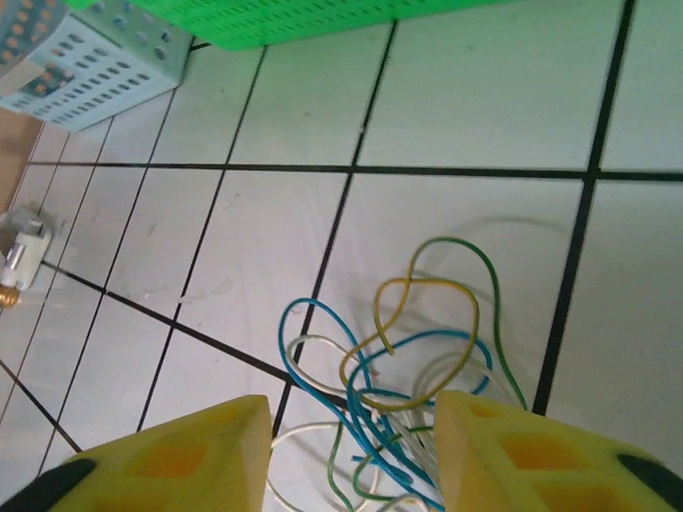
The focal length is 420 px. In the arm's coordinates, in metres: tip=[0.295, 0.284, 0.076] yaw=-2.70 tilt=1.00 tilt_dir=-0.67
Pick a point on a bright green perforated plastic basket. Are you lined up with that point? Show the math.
Bright green perforated plastic basket: at (231, 24)
Going straight down, the gripper lands at: (458, 420)
Error right in the picture ~ -0.089 m
Error up in the picture ~ 0.208 m
Picture right, in the arm's axes = (cos(yaw), sin(yaw)) = (cos(-2.70), sin(-2.70)) = (-0.904, -0.427)
Picture up, in the arm's axes = (-sin(yaw), cos(yaw)) = (0.427, -0.904)
Move = error right * picture right + error up * picture up = -0.089 * (-0.904, -0.427) + 0.208 * (0.427, -0.904) = (0.169, -0.150) m
Target = tip + move = (0.295, 0.284) + (0.169, -0.150) = (0.464, 0.134) m
Distance to move = sqrt(0.169**2 + (-0.150)**2) = 0.226 m
Lined up (within 0.02 m)? 0.226 >= 0.02, so no
